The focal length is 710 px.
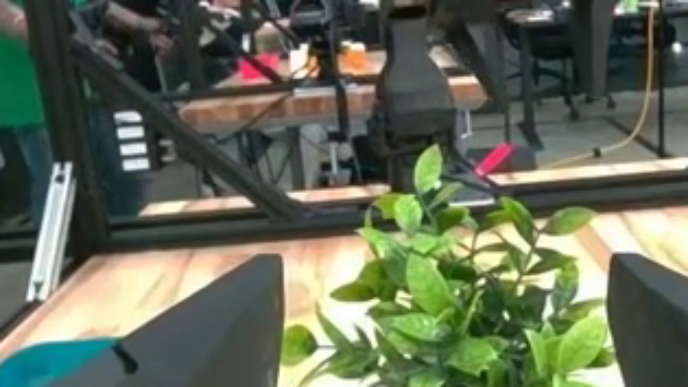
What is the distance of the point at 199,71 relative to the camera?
1.99m

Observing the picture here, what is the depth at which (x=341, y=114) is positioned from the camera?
171.3cm

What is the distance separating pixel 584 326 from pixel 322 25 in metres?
1.40

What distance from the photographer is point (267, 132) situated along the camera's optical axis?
69.60 inches

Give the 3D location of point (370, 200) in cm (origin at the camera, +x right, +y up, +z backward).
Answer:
(3.2, -0.7, -84.4)

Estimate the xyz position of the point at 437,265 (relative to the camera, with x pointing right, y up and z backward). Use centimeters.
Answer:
(4.3, -3.2, -32.2)

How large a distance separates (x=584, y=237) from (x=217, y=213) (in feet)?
1.36

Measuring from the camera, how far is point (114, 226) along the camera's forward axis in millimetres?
844

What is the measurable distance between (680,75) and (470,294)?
4522 mm

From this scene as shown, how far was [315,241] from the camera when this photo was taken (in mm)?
770

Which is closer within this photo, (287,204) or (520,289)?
(520,289)

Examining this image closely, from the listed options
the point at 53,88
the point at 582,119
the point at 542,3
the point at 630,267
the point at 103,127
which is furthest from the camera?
the point at 582,119

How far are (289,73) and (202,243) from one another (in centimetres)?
118.0

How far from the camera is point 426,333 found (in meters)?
0.30

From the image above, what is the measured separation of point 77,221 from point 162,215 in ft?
0.36

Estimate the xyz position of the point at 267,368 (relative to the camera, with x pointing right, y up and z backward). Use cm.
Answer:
(-1.0, -2.3, -9.4)

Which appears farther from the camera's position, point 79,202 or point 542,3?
point 79,202

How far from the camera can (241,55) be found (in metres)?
2.02

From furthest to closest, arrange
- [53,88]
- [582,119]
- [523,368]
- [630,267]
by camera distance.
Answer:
[582,119], [53,88], [523,368], [630,267]

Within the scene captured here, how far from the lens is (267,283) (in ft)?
0.31

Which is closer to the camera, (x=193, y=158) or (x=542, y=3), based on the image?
(x=542, y=3)

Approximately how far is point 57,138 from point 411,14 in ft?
1.52

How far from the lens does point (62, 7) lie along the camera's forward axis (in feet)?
2.37
